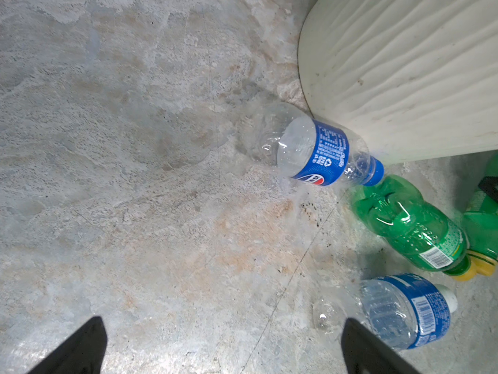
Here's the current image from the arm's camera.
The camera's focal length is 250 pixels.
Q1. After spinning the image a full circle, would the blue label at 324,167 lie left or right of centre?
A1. Right.

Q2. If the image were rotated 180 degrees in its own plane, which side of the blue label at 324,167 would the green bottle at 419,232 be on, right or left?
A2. Left.

